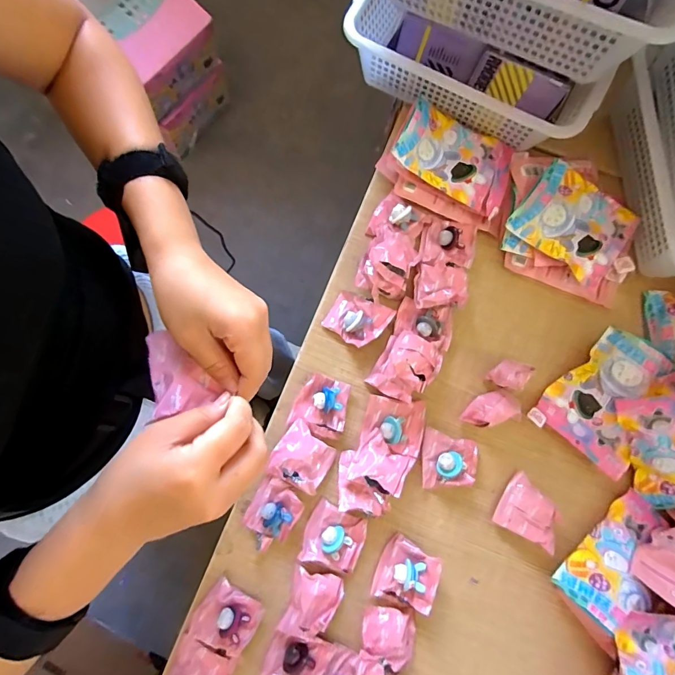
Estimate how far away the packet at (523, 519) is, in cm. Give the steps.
Edge pixels: (491, 517), (554, 552)
Actual size: about 9.2 cm
Size in pixels = sqrt((554 - 491)^2 + (552 - 517)^2) = 72 px
Focal length: about 410 px
Distance = focal length * actual size / size in pixels = 410 * 9.2 / 72 = 52.4 cm
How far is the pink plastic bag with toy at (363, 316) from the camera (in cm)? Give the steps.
Edge pixels: (333, 303), (382, 333)
Actual size: about 7.9 cm
Size in pixels = sqrt((382 - 333)^2 + (333 - 303)^2) = 57 px
Distance = focal length * actual size / size in pixels = 410 * 7.9 / 57 = 56.8 cm
